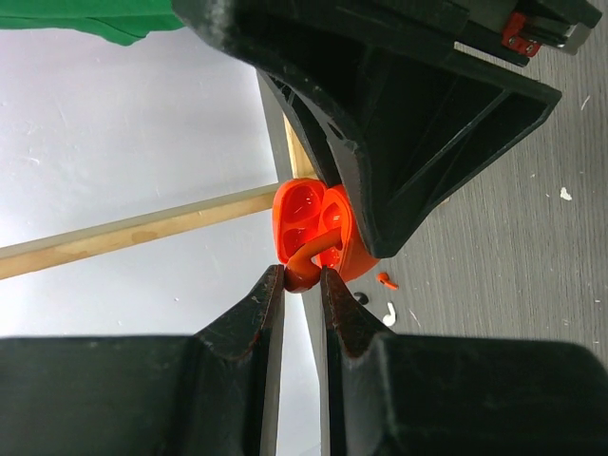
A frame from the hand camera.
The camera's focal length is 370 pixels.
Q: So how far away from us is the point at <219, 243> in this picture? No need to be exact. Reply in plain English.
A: 71 centimeters or so.
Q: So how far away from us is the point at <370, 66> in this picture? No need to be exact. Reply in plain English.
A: 7 centimeters or so.
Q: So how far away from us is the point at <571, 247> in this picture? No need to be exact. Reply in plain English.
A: 28 centimeters or so.
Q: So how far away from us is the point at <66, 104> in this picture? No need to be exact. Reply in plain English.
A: 57 centimeters or so.
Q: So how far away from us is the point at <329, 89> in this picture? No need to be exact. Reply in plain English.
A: 7 centimeters or so.
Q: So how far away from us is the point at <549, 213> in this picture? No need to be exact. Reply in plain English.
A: 29 centimeters or so.
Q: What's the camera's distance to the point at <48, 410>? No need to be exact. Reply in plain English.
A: Roughly 3 centimeters.
